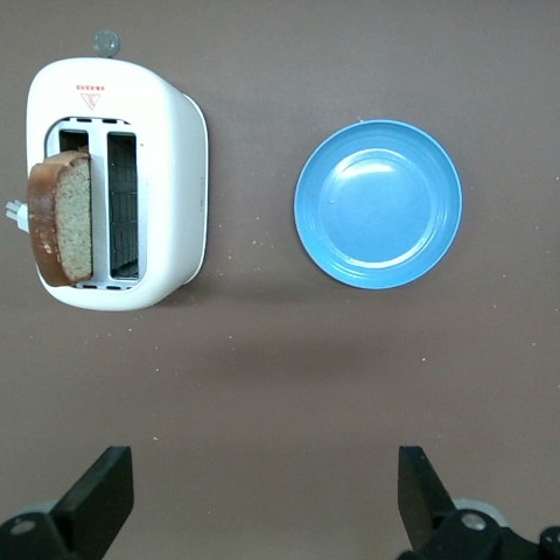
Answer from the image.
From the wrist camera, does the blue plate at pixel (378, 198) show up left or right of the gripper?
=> Right.
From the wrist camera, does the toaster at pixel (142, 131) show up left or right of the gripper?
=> Left.
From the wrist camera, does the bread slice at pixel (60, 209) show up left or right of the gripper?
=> Left.
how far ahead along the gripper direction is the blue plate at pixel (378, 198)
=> Approx. 39.6 centimeters.
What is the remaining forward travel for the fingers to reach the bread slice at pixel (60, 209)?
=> Approx. 18.3 centimeters.
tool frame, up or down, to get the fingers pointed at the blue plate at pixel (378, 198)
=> Up.
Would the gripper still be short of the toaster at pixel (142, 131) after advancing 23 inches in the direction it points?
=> No.
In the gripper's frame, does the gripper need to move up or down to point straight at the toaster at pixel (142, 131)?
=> Up.
